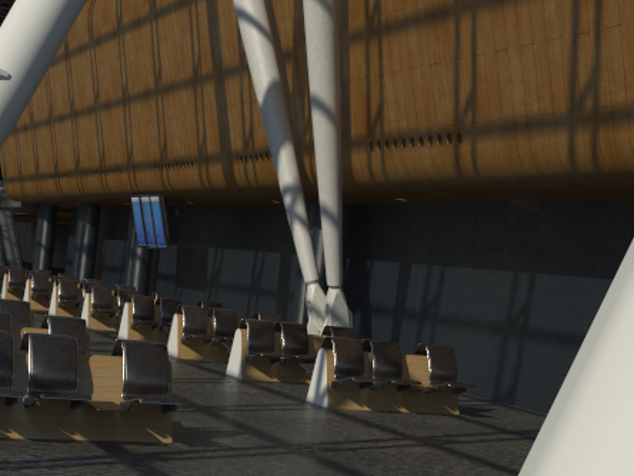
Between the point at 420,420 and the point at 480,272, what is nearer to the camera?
the point at 420,420

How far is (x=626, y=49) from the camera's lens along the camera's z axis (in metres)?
13.5

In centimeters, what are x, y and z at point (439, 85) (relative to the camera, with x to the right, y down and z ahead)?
(169, -210, 1735)

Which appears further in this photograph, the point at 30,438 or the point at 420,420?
the point at 420,420

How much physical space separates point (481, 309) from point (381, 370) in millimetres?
4206

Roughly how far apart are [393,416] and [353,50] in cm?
667

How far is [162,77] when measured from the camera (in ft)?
93.4

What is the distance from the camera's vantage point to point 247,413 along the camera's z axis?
1415cm

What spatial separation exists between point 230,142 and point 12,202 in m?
25.7

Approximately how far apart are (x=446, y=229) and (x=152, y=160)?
36.2 feet

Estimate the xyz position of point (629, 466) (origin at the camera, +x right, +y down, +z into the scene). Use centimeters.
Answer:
(11, 8, 42)

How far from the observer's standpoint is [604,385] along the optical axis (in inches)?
17.4

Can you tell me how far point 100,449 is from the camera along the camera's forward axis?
34.8 ft

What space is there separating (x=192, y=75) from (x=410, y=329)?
813cm

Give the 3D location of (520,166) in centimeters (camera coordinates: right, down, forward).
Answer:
(258, -91, 1586)

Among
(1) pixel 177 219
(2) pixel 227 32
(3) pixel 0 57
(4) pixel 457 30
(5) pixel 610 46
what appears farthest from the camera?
(1) pixel 177 219

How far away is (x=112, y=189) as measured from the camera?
33840mm

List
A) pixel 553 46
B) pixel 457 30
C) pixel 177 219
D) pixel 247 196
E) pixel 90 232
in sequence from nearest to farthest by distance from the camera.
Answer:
pixel 553 46, pixel 457 30, pixel 247 196, pixel 177 219, pixel 90 232

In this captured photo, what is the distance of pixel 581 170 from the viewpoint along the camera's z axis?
14743mm

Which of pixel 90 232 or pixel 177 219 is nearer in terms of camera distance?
pixel 177 219

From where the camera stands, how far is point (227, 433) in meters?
12.3

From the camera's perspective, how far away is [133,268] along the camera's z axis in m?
35.0

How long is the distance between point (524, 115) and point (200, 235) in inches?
700
